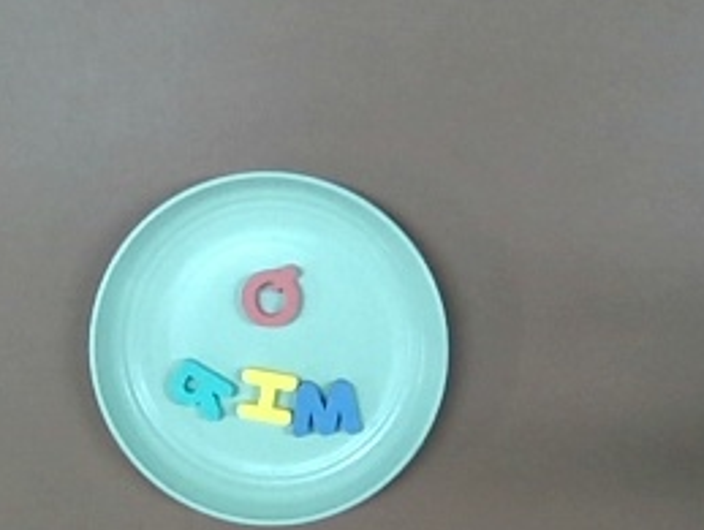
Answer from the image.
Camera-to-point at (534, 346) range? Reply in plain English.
Maybe 60.6 cm.
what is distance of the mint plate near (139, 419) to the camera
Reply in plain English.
Approximately 60.0 cm.
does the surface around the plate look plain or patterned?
it looks plain, with a brownish-grey colour and no obvious pattern.
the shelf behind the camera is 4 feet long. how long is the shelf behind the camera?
the shelf is 4 feet long.
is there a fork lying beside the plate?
no, there isn't
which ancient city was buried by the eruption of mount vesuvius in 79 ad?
pompeii was buried by that eruption.
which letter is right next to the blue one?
the yellow one
